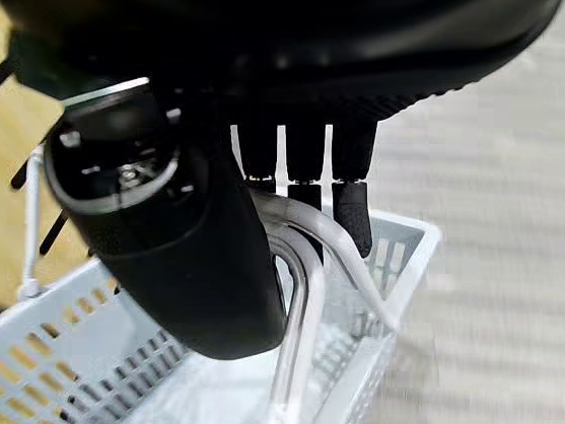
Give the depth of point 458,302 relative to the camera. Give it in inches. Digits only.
22.8
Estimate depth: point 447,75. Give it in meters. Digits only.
0.059
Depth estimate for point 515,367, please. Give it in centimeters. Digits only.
50.6
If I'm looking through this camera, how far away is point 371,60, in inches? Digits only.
2.1
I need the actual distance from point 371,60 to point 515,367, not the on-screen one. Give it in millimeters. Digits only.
655
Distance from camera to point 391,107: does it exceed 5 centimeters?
yep
